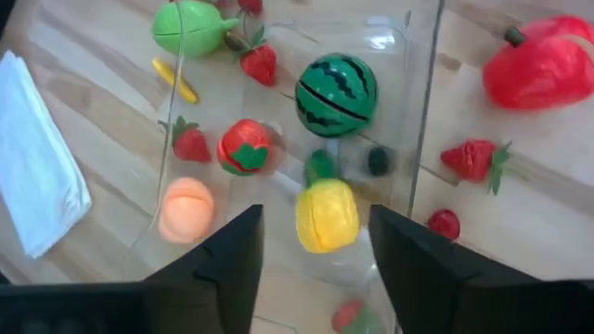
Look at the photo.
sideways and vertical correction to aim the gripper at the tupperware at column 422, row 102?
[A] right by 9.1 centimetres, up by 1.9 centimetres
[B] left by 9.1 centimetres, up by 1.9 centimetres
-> A
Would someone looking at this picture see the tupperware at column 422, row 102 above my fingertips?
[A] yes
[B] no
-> A
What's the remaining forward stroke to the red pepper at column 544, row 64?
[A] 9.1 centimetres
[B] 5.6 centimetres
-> A
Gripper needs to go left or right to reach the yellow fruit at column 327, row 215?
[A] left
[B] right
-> B
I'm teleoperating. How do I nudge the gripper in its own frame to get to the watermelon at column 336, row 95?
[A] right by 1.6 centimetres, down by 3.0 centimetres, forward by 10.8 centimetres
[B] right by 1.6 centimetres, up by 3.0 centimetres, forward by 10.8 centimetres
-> B
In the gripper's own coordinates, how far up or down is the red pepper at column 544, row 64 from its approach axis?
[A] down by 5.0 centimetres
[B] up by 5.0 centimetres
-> B
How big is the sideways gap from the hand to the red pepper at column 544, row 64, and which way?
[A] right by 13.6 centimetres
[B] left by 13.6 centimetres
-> A
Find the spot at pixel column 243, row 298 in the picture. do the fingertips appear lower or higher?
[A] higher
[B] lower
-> A
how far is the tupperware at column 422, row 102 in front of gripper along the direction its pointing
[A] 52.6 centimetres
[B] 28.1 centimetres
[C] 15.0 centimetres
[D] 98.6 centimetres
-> C
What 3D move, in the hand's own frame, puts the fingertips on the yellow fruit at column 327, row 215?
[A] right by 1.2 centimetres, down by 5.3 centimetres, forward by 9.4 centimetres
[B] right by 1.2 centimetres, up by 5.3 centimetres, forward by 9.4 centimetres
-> A
